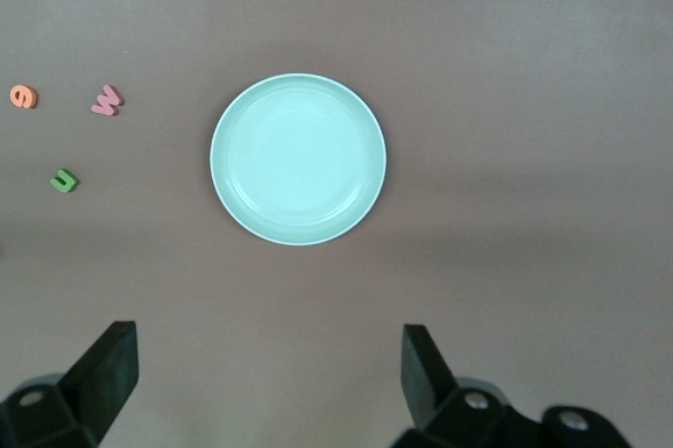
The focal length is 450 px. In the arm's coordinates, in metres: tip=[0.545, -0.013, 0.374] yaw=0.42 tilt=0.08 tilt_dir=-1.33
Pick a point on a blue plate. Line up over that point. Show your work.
Blue plate: pixel (298, 146)
Where the gripper would land: (295, 161)
Offset right in the image ≈ 0.005 m
Offset up in the image ≈ 0.019 m
Image right, in the arm's axes = (cos(yaw), sin(yaw)) = (cos(0.42), sin(0.42)) = (0.913, 0.408)
Image up, in the arm's axes = (-sin(yaw), cos(yaw)) = (-0.408, 0.913)
Move = offset right × image right + offset up × image up = 0.005 × (0.913, 0.408) + 0.019 × (-0.408, 0.913) = (-0.003, 0.019) m
New position = tip + move = (0.545, -0.013) + (-0.003, 0.019) = (0.542, 0.006) m
Length of the move = √((-0.003)² + 0.019²) = 0.019 m
Lined up already (within 0.02 m)? 0.019 < 0.02, so yes
